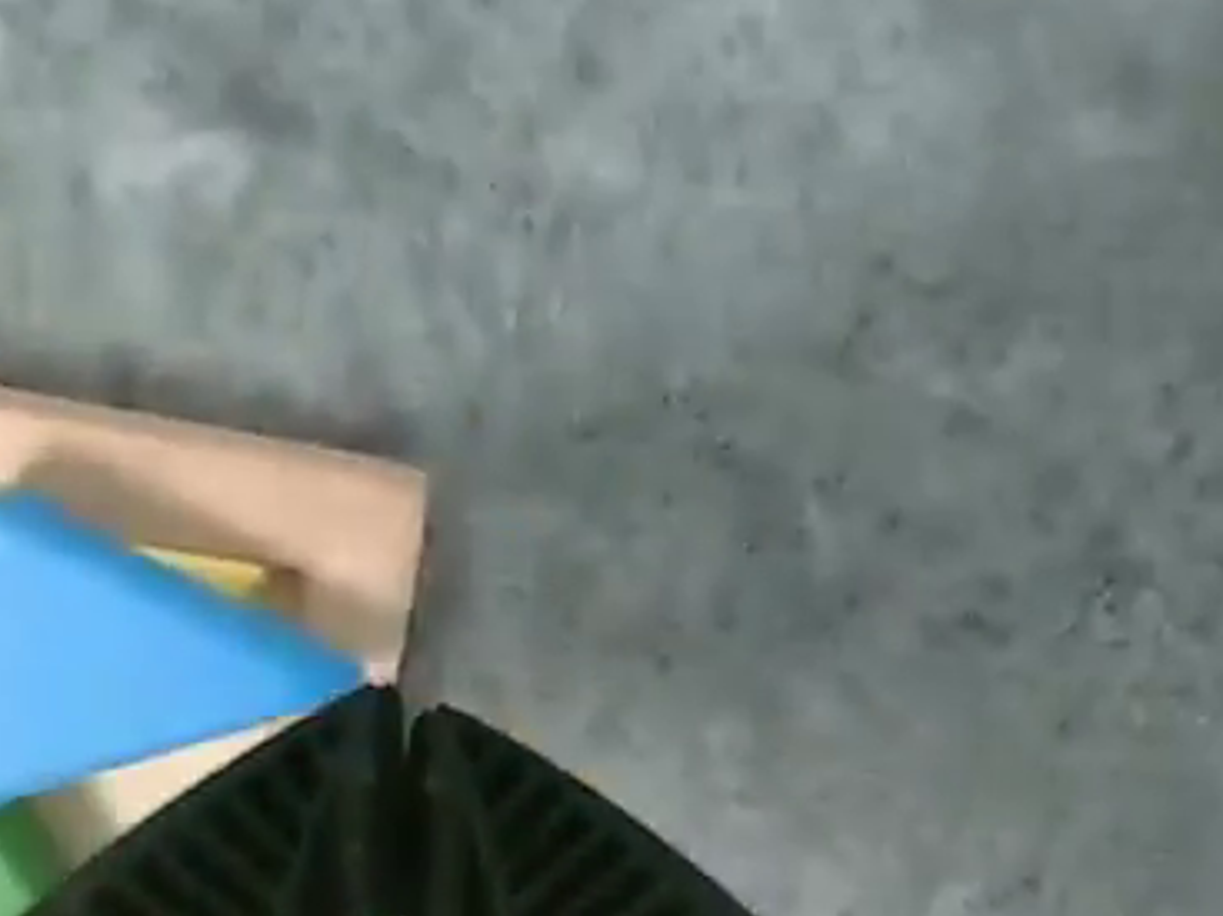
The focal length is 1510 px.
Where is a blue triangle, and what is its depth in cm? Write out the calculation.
Location: (61, 671)
Edge pixels: (1, 492), (86, 773)
Span in the image = √((86 − 1)² + (773 − 492)²) = 294 px
True span ≈ 2.5 cm
Depth = focal length × true span ÷ span in the image = 1510 × 2.5 ÷ 294 = 12.8 cm
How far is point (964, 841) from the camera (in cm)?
15.0
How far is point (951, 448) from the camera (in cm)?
14.2
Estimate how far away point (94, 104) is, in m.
0.132
